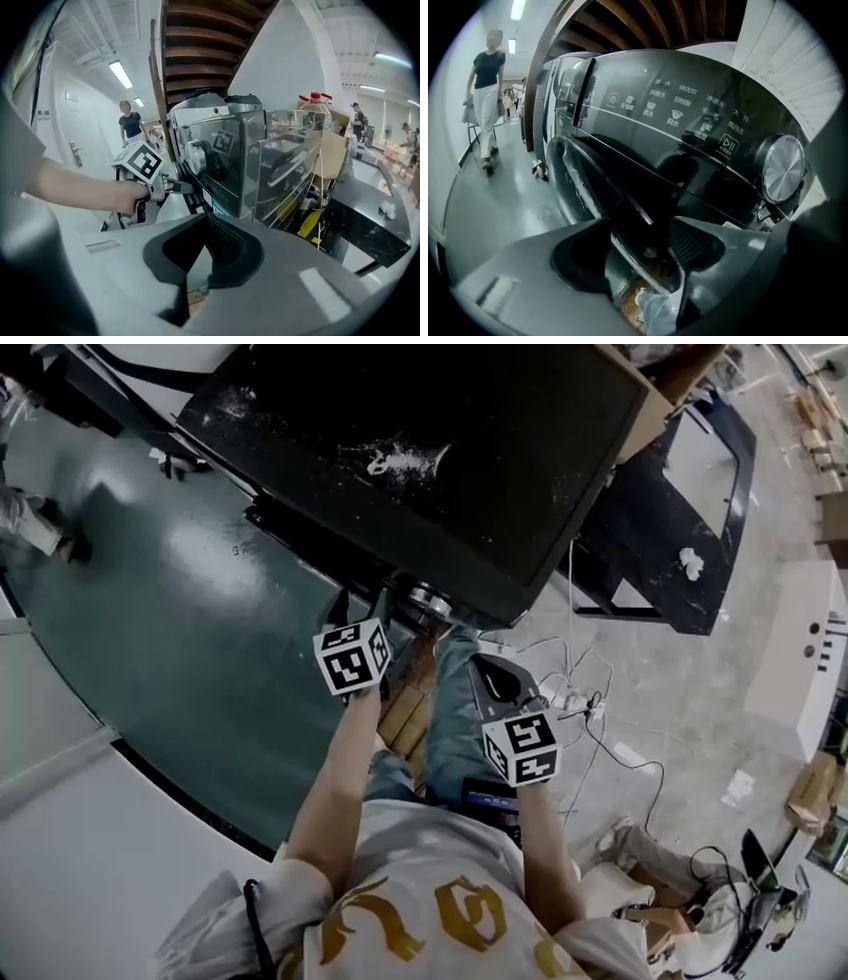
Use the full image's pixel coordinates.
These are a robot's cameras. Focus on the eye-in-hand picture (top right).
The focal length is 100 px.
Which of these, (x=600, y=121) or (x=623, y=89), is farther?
(x=600, y=121)

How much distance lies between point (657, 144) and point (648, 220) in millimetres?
75

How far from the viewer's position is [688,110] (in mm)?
75

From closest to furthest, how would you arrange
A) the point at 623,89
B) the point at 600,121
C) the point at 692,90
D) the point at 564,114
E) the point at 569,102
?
1. the point at 692,90
2. the point at 623,89
3. the point at 600,121
4. the point at 569,102
5. the point at 564,114

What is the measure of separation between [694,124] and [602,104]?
0.116 metres

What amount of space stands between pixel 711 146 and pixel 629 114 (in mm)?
88

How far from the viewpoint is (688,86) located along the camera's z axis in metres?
0.068

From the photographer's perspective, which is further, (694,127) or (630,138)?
(630,138)

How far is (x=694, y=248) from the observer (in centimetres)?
4.9

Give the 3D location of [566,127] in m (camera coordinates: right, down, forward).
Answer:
(-0.162, -0.093, 0.183)

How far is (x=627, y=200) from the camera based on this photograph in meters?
0.089

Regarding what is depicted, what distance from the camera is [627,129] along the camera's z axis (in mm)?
108

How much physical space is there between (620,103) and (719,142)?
11.1 cm

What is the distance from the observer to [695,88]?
0.066 m

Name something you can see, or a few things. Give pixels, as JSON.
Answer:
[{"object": "person", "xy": [488, 99]}]

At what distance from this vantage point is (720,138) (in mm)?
69

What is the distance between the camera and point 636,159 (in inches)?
4.45

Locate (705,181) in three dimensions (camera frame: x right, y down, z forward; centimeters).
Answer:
(6.3, 1.2, 8.4)
